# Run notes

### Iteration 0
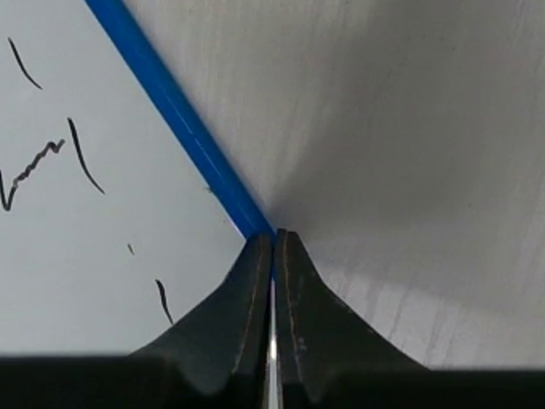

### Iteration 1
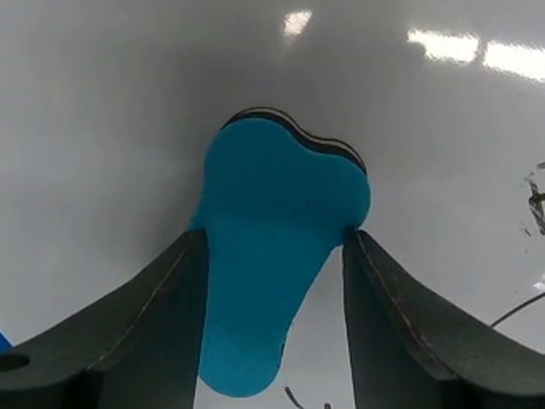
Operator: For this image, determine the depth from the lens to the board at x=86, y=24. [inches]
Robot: Approx. 6.3 in
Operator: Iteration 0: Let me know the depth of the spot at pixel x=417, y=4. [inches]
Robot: Approx. 4.7 in
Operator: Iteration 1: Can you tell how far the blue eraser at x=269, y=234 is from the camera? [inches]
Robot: Approx. 5.7 in
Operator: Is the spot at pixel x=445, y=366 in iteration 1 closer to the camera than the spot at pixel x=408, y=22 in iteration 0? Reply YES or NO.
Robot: YES
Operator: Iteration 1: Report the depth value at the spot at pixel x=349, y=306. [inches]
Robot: Approx. 5.3 in
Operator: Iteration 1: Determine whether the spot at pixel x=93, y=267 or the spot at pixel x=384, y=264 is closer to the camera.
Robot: The spot at pixel x=384, y=264
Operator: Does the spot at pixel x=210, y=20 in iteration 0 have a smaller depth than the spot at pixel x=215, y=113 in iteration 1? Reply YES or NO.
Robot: YES
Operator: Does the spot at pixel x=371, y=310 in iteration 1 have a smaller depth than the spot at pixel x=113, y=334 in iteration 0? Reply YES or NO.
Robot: YES
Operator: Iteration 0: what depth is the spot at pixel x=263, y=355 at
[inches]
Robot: Approx. 3.3 in
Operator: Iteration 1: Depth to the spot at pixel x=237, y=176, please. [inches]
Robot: Approx. 5.6 in
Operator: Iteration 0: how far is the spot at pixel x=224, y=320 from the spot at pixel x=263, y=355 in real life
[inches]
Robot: Approx. 0.5 in
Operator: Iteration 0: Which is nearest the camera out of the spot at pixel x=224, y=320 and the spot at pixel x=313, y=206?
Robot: The spot at pixel x=224, y=320
